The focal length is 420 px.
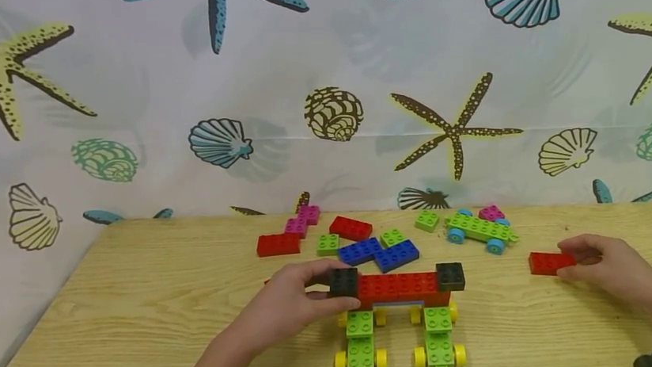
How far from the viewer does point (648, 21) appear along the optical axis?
0.446m

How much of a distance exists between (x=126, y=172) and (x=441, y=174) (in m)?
0.495

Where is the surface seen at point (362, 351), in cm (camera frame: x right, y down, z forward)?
(4.6, 22.5, 53.0)

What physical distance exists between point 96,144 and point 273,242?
0.300 metres

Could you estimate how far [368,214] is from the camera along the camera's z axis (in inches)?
29.32

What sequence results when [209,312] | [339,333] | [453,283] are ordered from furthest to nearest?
[209,312] > [339,333] > [453,283]

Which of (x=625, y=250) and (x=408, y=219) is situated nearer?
(x=625, y=250)

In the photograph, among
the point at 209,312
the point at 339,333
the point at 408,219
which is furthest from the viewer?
the point at 408,219

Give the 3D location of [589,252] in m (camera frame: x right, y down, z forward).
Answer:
(0.404, 0.120, 0.600)

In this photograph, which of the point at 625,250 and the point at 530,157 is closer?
the point at 625,250

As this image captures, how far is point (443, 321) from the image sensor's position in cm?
51.1

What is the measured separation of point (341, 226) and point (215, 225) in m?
0.218

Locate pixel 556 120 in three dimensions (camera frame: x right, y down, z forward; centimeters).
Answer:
(33.7, -10.1, 56.5)

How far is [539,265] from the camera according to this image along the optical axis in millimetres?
599

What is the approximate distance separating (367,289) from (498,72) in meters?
0.351

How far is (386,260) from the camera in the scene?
63.8cm

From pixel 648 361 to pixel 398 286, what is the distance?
1.014 feet

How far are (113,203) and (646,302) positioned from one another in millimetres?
798

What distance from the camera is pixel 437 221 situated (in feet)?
2.263

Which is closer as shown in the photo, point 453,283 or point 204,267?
point 453,283

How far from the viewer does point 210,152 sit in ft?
2.190

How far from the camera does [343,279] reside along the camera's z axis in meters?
0.513

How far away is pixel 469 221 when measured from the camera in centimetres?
66.0
